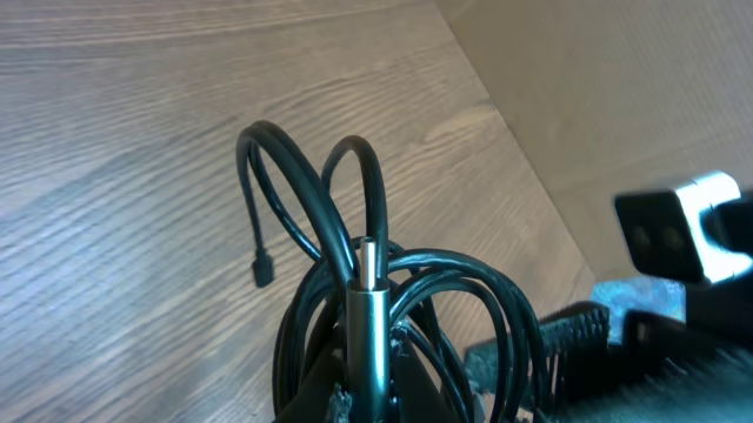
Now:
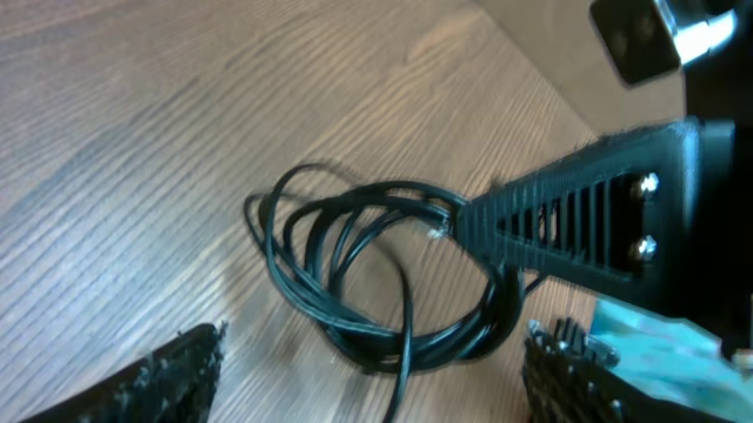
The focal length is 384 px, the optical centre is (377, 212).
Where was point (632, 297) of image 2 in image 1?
moved
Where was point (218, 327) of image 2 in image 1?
[195, 359]
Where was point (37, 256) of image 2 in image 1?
[43, 252]
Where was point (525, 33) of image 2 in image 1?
[530, 140]
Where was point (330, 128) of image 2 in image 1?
[343, 188]
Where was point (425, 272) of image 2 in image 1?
hidden
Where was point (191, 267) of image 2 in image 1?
[184, 293]
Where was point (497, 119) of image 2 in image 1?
[491, 211]
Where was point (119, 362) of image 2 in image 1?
[90, 376]
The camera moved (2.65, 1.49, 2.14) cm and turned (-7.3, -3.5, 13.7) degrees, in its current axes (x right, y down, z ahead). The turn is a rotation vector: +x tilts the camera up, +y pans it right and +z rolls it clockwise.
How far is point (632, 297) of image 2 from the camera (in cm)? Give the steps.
In image 1: it moved, so can't triangulate
Estimated depth ≈ 12.7 cm
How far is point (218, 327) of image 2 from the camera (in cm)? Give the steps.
In image 1: (195, 359)
Lens distortion: small
Without the rotation = (195, 359) rotated by (7.3, 3.5, -13.7) degrees = (261, 336)
Parallax in x = 261 - 218 = 43 px
Pixels from centre = 261 - 377 = -116 px
Depth = (focal length · move right - pixels from centre · move ahead) / parallax = (384 · 2.65 - (-116) · 2.14) / 43 = (1017.6 - (-248.24)) / 43 = 1265.84 / 43 = 29.4 cm
